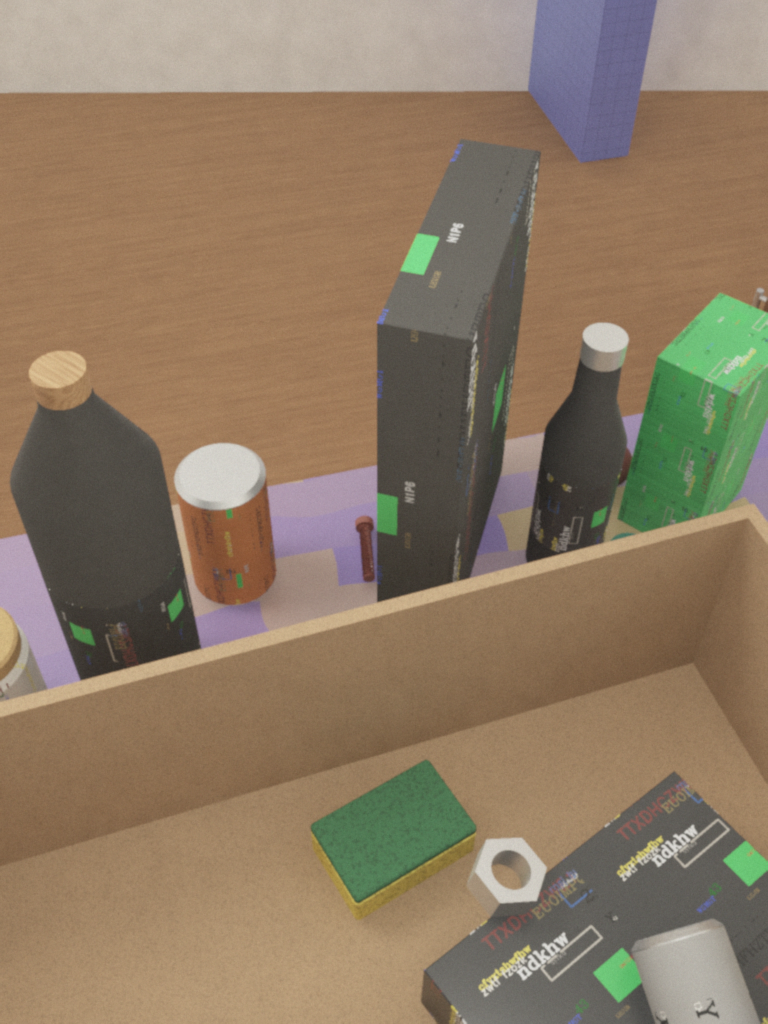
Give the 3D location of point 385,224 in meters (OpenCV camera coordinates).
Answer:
(0.003, -0.640, 2.474)

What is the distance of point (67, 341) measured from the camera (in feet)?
7.233

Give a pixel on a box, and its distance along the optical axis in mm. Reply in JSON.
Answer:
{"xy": [451, 368], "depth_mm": 631}

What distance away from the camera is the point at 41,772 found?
26.26 inches

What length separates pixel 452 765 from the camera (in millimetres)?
782

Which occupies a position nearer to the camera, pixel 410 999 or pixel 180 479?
pixel 410 999

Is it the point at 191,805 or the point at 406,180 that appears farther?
the point at 406,180

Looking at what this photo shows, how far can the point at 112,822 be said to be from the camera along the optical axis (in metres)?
0.736

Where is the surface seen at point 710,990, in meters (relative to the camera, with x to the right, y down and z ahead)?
(0.172, 0.252, 0.585)

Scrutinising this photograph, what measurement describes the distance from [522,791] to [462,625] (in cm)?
14.8

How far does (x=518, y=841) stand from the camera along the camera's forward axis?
2.168ft

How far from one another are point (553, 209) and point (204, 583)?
6.192ft

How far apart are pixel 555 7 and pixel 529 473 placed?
2010 millimetres

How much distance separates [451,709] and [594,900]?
0.543 ft

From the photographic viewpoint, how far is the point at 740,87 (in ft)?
9.417

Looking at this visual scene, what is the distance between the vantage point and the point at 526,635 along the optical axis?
732mm

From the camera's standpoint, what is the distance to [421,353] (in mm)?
629

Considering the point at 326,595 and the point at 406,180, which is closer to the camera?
the point at 326,595
